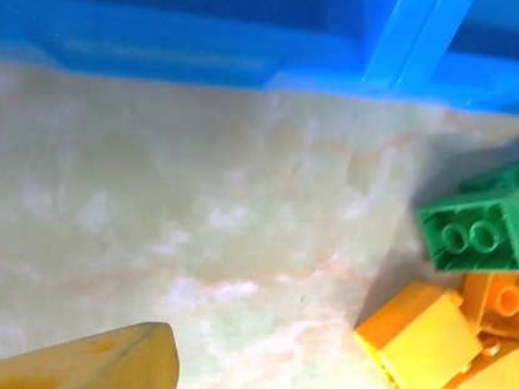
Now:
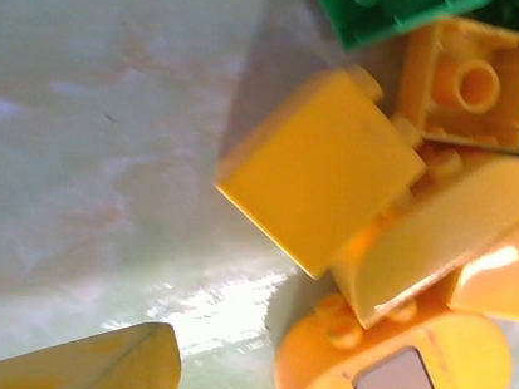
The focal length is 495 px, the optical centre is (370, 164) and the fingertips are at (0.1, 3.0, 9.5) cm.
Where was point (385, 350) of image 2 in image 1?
out of view
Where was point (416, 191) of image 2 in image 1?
[473, 363]
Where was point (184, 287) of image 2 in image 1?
out of view
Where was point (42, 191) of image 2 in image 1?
[258, 338]
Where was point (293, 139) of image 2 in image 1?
[418, 329]
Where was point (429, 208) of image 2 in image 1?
[480, 374]
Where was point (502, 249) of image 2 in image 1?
out of view
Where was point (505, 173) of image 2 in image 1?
out of view
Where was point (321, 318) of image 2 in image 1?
out of view
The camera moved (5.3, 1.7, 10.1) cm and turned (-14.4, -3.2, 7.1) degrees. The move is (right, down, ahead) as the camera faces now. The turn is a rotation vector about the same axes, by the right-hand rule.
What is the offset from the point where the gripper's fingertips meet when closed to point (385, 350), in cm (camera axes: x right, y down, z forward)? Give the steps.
Same point in image 1: out of view, so can't triangulate
Depth by eye ≈ 12.4 cm
Right of the camera = (x - centre x) × depth / focal length = (385 - 370) × 12.4 / 495 = 0.4 cm
Down from the camera = (y - centre y) × depth / focal length = (350 - 164) × 12.4 / 495 = 4.7 cm
From the fingertips = (right, down, depth) - fingertips = (0.4, 4.7, 12.4) - (0.1, 3.0, 9.5) = (0.3, 1.7, 2.9) cm
Between the fingers? no
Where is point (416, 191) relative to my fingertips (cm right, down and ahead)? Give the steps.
Same point in image 1: (473, 363)
Lens distortion: small
With the camera's turn undone = (473, 363) rotated by (14.4, 3.2, -7.1) degrees = (510, 216)
Disparity in x = 510 - 416 = 94 px
Pixels from centre = 510 - 370 = 140 px
Depth = (focal length × move right - pixels from centre × move ahead) / disparity = (495 × 5.3 - 140 × 10.1) / 94 = (2623.5 - 1414) / 94 = 1209.5 / 94 = 12.9 cm
Right of the camera = (x - centre x) × depth / focal length = (416 - 370) × 12.9 / 495 = 1.2 cm
Down from the camera = (y - centre y) × depth / focal length = (191 - 164) × 12.9 / 495 = 0.7 cm
From the fingertips = (right, down, depth) - fingertips = (1.2, 0.7, 12.9) - (0.1, 3.0, 9.5) = (1.1, -2.3, 3.4) cm
Between the fingers? no
